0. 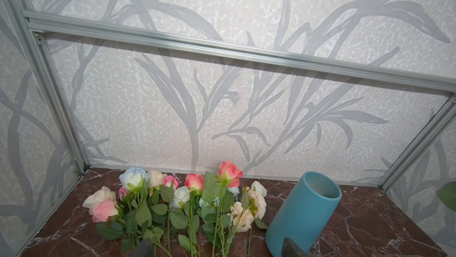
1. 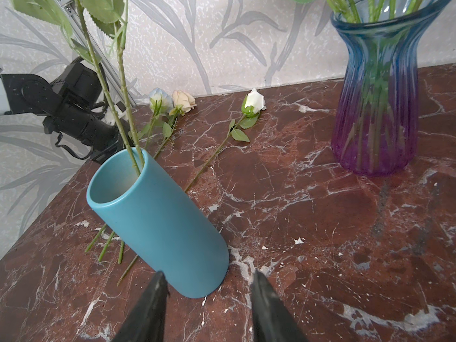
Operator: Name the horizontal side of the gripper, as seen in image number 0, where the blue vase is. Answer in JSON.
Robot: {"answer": "right"}
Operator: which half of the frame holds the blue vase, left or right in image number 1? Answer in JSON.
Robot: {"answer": "left"}
